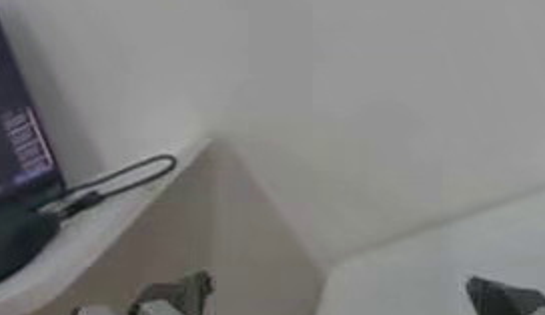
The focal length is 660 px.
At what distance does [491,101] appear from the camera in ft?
2.18

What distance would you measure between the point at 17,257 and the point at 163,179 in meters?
0.15

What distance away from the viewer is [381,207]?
0.73m

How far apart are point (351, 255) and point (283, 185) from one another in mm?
113

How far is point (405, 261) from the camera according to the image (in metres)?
0.69

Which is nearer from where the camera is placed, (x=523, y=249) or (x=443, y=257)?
(x=523, y=249)

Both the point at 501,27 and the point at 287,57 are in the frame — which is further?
the point at 287,57

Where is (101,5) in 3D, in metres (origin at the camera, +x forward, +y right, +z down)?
(0.730, -0.187, -0.168)

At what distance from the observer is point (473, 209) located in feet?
2.31

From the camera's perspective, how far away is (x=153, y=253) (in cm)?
82.0

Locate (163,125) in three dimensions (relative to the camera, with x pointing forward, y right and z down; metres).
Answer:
(0.760, -0.122, -0.038)

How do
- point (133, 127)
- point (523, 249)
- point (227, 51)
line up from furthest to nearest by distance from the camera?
point (133, 127) → point (227, 51) → point (523, 249)

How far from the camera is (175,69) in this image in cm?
73.4

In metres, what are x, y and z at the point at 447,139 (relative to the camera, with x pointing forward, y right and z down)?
(0.688, 0.187, -0.020)

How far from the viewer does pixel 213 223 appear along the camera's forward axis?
788 millimetres

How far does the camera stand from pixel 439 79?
2.196 feet

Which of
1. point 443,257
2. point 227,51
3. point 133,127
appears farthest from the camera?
point 133,127

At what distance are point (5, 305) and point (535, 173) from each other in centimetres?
51.2

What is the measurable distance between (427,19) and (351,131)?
0.14 metres

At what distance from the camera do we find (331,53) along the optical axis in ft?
2.26

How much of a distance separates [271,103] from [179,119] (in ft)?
0.36

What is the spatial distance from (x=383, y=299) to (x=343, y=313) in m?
0.04
